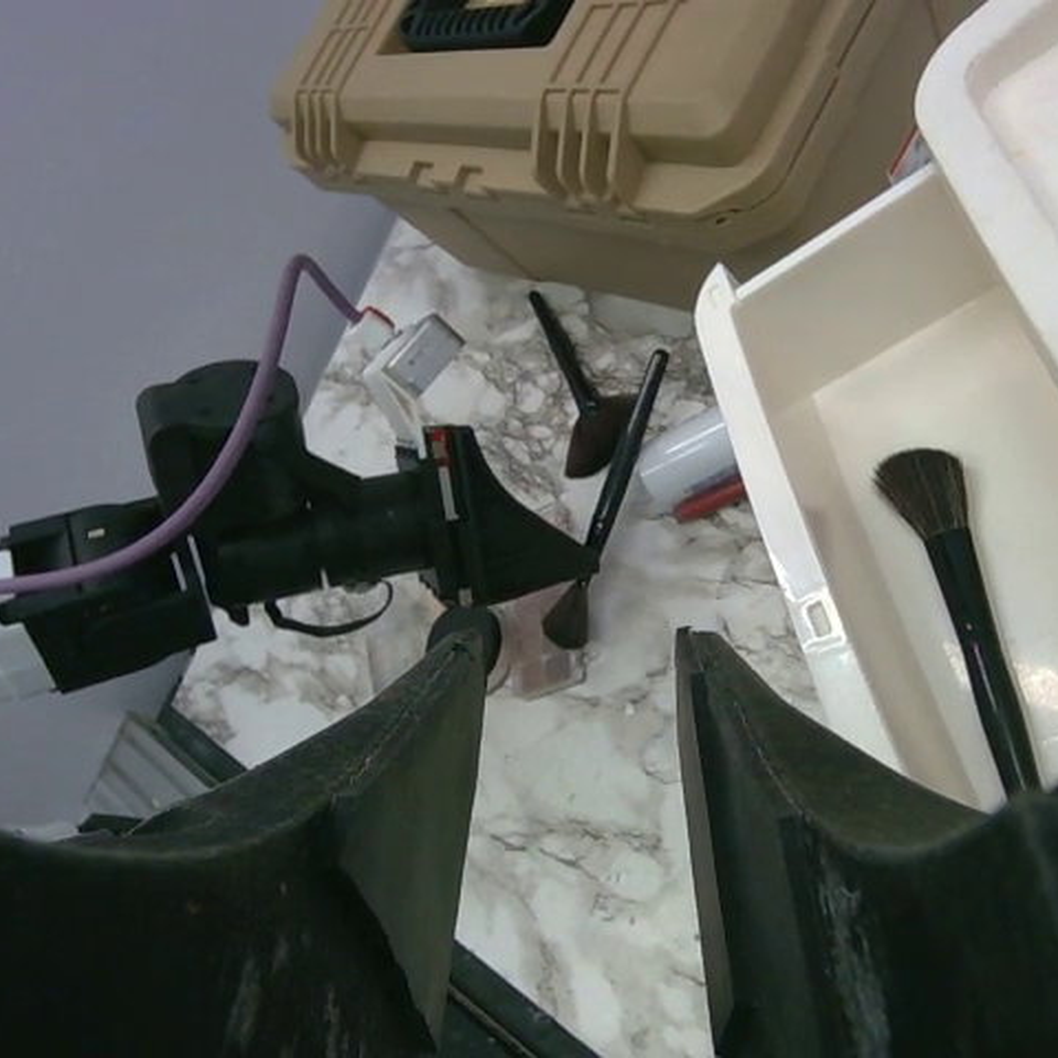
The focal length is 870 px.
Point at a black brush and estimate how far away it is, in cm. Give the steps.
Location: (922, 479)
Opposite edges: (908, 451), (1026, 729)
Apparent span = sqrt((1026 - 908)^2 + (729 - 451)^2) = 302 px
Physical span ≈ 9.6 cm
Distance from the camera = focal length * physical span / apparent span = 870 * 9.6 / 302 = 27.7 cm
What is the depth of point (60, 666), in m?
0.41
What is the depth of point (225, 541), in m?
0.42
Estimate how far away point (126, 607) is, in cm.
40.5
